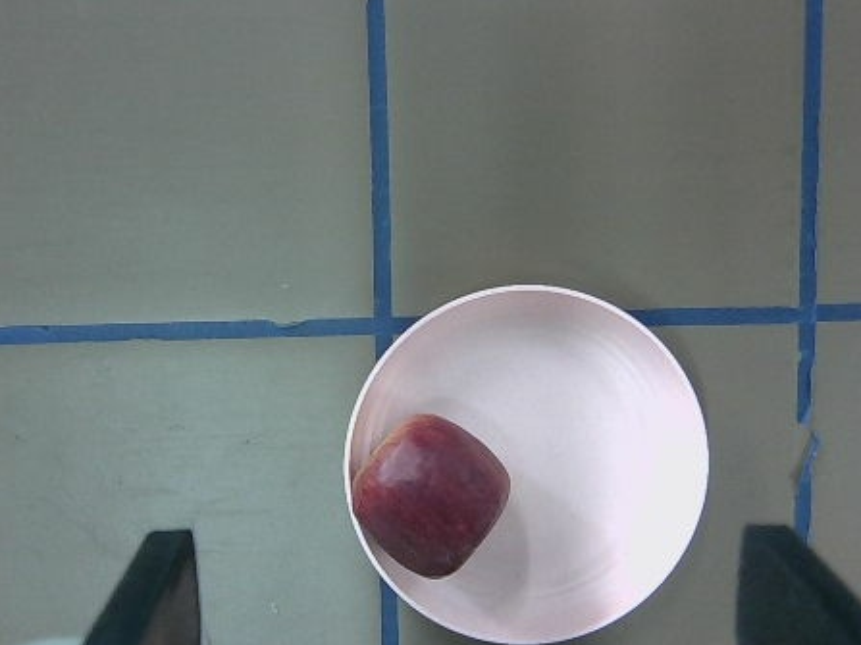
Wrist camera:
the apple breadth (inches) ... 2.7
closest between the apple and the bowl ... apple
